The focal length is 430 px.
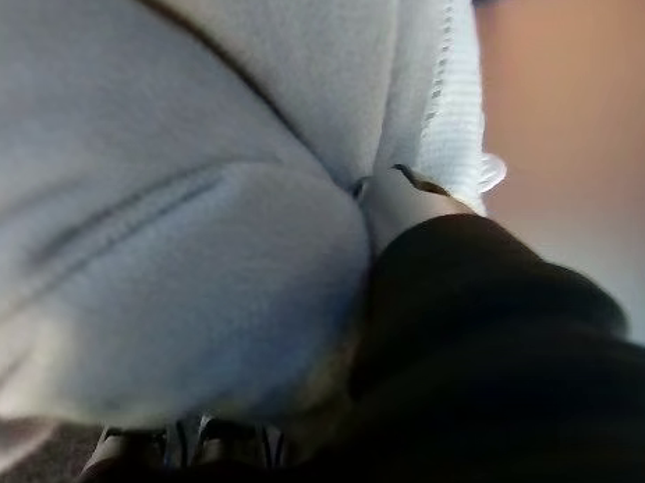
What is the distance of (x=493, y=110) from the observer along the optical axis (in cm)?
76.8

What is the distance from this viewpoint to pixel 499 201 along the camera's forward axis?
2.327 feet

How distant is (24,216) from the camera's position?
48mm

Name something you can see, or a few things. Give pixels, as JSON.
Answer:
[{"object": "cushion", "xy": [107, 105]}]

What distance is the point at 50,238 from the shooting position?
0.160 feet

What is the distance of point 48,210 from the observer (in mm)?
49
